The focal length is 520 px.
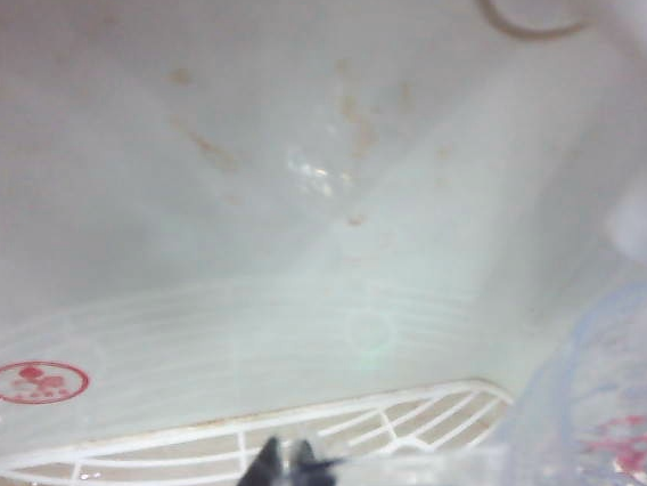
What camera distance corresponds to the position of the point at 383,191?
4.35 inches

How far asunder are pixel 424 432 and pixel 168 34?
0.18 metres

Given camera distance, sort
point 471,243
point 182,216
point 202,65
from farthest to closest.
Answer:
point 471,243 → point 182,216 → point 202,65

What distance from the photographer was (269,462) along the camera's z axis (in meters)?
0.09

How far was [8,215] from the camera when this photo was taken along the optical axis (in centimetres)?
9.7

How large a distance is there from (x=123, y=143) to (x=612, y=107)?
0.308 ft

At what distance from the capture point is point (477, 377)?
208mm

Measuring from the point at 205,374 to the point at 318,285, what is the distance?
0.175ft

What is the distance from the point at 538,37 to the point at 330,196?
0.05 meters

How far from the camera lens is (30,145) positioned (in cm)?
8.6

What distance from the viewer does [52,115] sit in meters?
0.08

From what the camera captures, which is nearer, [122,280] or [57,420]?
[122,280]

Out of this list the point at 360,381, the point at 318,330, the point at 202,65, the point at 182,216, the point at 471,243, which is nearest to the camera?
the point at 202,65

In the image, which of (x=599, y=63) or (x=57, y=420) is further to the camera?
(x=57, y=420)

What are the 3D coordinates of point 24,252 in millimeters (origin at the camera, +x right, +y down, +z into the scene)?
(-60, 2, 106)

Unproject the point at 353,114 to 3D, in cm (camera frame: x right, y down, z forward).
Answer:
(0.5, -2.3, 9.3)

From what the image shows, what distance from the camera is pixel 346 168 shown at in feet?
0.34

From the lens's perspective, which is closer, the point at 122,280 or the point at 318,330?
the point at 122,280

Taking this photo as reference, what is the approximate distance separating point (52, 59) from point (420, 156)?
6.6 centimetres

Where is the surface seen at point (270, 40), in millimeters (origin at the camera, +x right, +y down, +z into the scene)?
(-8, -31, 79)

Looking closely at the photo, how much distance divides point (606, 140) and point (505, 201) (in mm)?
24

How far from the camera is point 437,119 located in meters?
0.10

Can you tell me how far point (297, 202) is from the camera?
109 mm
